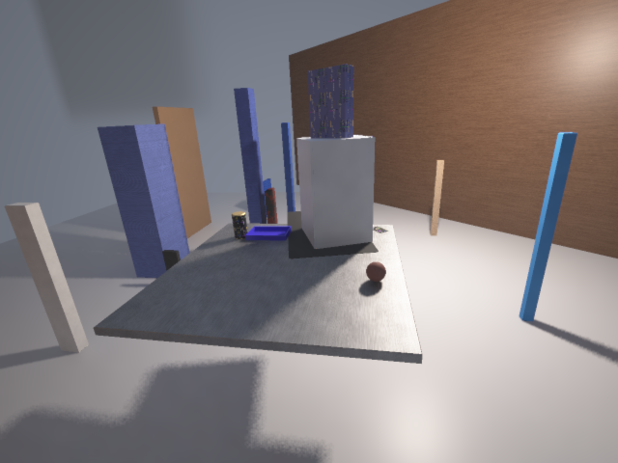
How far is the box @ [331, 101] from me, looking through this camera? A rough figure will do. Spell it out.
=> One hundred twenty-four centimetres.
What's the depth to the can @ [239, 225]? A rough figure will do. Spell it out.
=> One hundred forty-seven centimetres.
Give the depth of the spot at pixel [265, 408] relative to the camera. A rough figure will do. Spell it out.
=> One hundred fifty-four centimetres.
how far is it the box @ [331, 101] to the spot at pixel [314, 112]
A rough figure will do. Spell it out.
=> Ten centimetres.
What is the distance between the tray @ [268, 231] and the can @ [239, 225], measured point to point? A rough figure will do. Spell it out.
=> Sixteen centimetres.
Guess how far the tray @ [268, 231] is from the lens. A rough figure will do. Spell it out.
=> One hundred fifty-six centimetres.
